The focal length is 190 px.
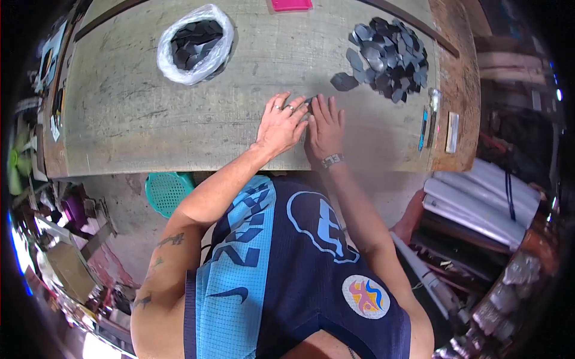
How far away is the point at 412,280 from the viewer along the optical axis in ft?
3.34

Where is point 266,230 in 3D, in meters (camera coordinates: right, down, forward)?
(-0.034, 0.074, 0.246)

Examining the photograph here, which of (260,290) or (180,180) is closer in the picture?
(260,290)

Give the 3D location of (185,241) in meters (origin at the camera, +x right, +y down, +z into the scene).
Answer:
(-0.167, 0.102, 0.245)

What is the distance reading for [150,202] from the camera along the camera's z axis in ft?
2.34

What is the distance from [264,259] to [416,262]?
1.76 m

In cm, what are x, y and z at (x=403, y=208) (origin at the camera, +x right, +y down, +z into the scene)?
(119.3, 33.3, 167.7)

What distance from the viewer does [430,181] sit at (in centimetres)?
158.9

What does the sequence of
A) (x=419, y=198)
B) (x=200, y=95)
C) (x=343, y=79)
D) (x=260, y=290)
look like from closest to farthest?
1. (x=260, y=290)
2. (x=200, y=95)
3. (x=343, y=79)
4. (x=419, y=198)

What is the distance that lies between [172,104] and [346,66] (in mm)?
464

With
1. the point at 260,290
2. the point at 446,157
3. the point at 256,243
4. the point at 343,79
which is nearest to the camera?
the point at 260,290

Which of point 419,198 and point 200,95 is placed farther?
point 419,198

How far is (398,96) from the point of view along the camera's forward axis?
1.519ft

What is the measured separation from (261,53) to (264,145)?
23.3cm

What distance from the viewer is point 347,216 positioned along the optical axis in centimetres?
41.2

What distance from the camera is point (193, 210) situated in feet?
0.99

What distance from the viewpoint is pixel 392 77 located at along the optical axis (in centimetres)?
42.1

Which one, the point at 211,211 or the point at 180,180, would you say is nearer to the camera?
the point at 211,211

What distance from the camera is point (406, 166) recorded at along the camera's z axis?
21.73 inches

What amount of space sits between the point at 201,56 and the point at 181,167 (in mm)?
286

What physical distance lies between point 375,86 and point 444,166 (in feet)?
1.81

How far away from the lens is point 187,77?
31.7cm

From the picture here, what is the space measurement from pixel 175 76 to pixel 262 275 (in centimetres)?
43.0
